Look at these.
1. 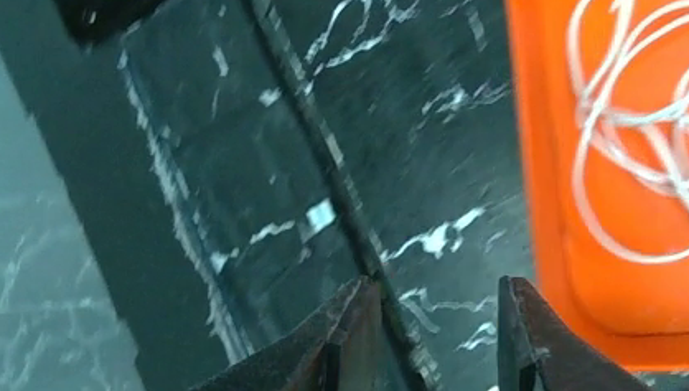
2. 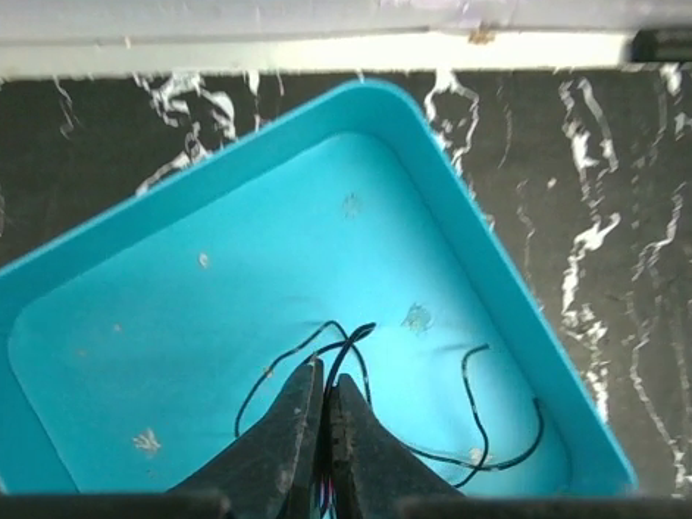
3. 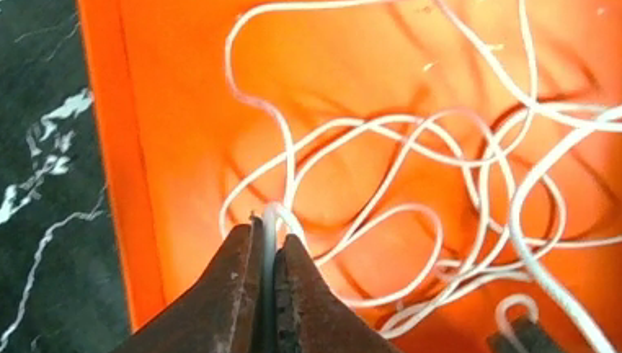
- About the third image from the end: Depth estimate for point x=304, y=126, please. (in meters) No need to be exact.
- 0.30 m
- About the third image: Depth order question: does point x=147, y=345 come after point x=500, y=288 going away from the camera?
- nope
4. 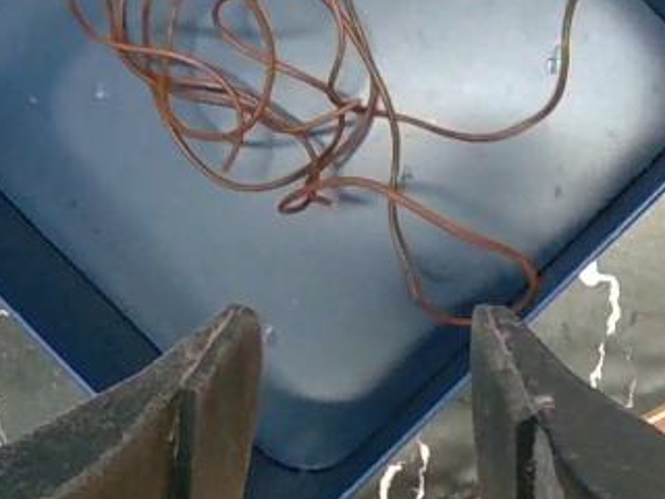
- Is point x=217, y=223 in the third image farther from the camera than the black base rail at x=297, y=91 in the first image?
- nope
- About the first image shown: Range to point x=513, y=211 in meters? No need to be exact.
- 0.26 m
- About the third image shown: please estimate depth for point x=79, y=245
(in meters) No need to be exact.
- 0.25 m
